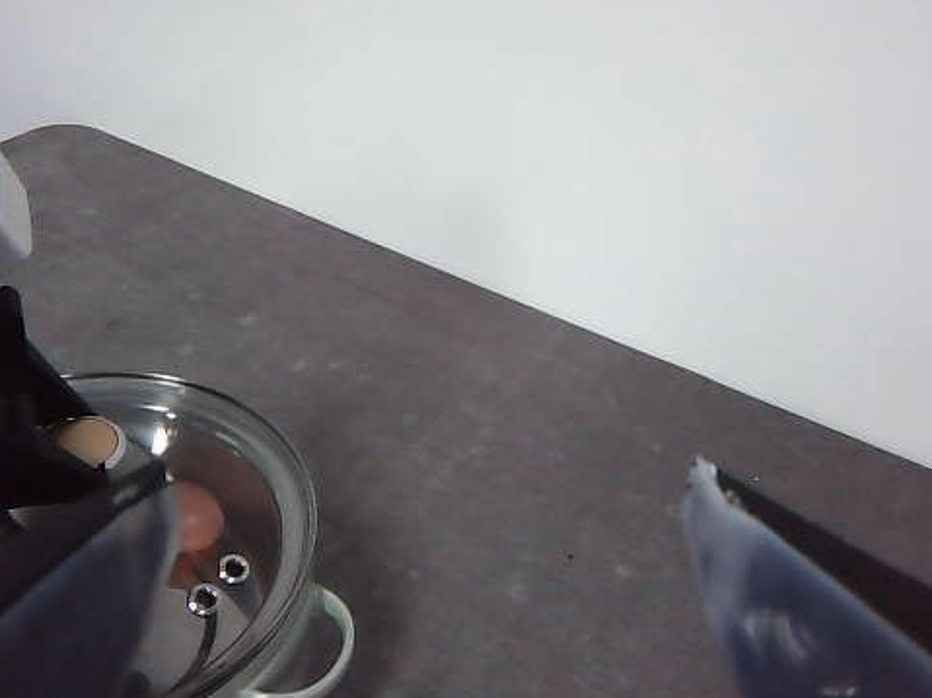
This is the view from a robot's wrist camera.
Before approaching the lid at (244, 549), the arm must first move 11 cm left and 25 cm down.
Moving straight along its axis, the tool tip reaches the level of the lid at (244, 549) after 32 cm.
